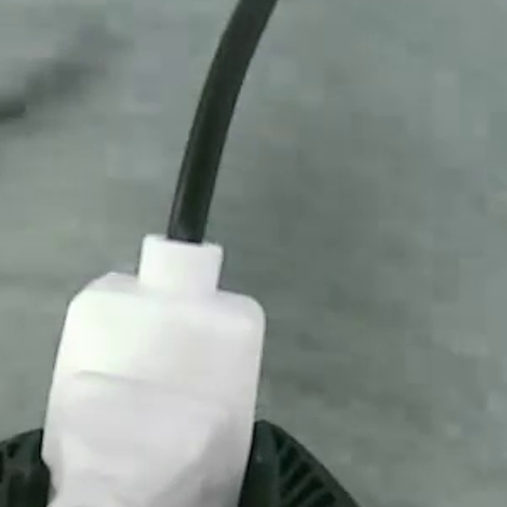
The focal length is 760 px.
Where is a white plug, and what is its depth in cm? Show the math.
Location: (155, 380)
Endpoints: (49, 408), (250, 446)
Apparent size = sqrt((250 - 49)^2 + (446 - 408)^2) = 205 px
Real size: about 3.2 cm
Distance from the camera = focal length * real size / apparent size = 760 * 3.2 / 205 = 11.9 cm
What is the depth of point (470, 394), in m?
0.245
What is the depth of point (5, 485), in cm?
11.1
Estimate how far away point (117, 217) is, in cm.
24.3
